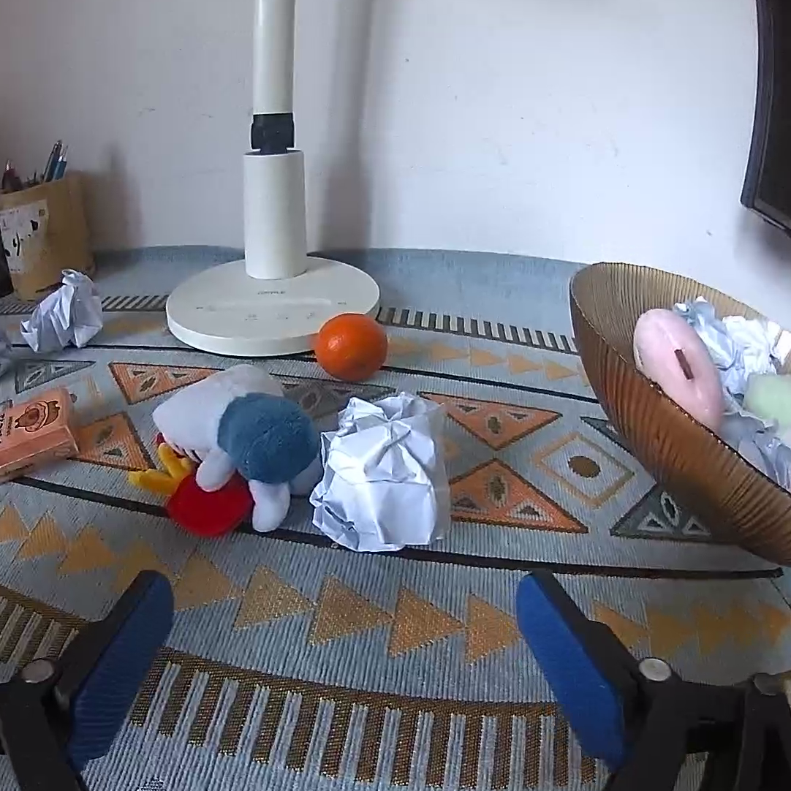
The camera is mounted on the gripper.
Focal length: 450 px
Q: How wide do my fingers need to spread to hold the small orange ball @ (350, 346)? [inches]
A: Somewhere near 1.5 inches.
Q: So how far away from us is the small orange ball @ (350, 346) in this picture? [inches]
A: 9.3 inches from the camera.
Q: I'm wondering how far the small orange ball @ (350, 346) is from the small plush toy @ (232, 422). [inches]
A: Around 3.6 inches.
